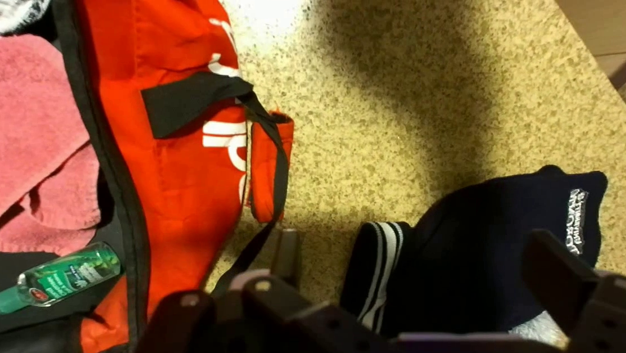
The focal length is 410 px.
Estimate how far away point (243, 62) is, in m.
0.393
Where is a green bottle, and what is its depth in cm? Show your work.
Position in the image: (71, 276)
Endpoints: (47, 262), (63, 300)
Span in the image = √((63 − 47)² + (300 − 262)²) = 41 px
Real span ≈ 3.9 cm
Distance = focal length × real span ÷ span in the image = 410 × 3.9 ÷ 41 = 39.0 cm
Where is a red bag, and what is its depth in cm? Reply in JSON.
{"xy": [172, 186], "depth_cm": 33.0}
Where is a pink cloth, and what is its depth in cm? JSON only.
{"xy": [26, 135], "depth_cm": 32.5}
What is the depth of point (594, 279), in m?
0.125
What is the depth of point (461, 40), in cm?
41.6
